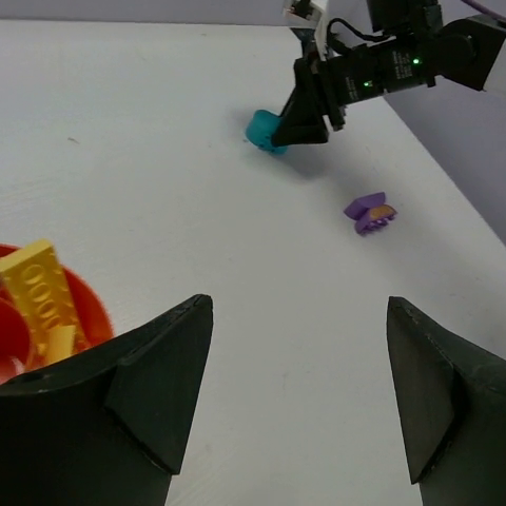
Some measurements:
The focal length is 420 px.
### What's the straight-line gap from fingertip to the yellow brick near x=31, y=273?
A. 1.44 m
B. 0.73 m
C. 0.19 m
D. 0.37 m
C

